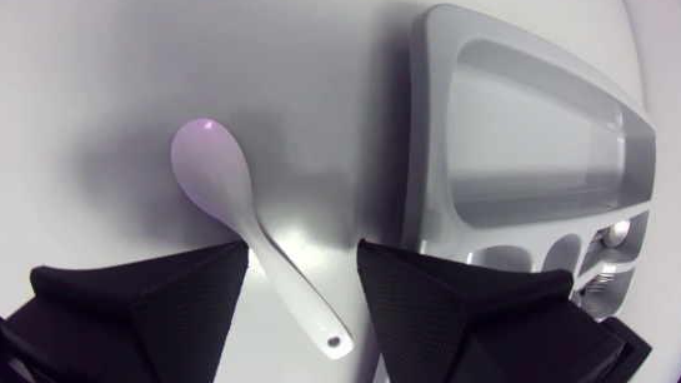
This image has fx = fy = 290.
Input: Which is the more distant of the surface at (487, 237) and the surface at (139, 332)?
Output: The surface at (487, 237)
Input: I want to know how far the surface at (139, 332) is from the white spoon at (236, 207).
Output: 6.8 cm
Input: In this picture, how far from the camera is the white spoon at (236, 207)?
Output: 10.6 cm
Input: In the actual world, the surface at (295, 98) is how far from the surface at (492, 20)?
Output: 8.7 cm
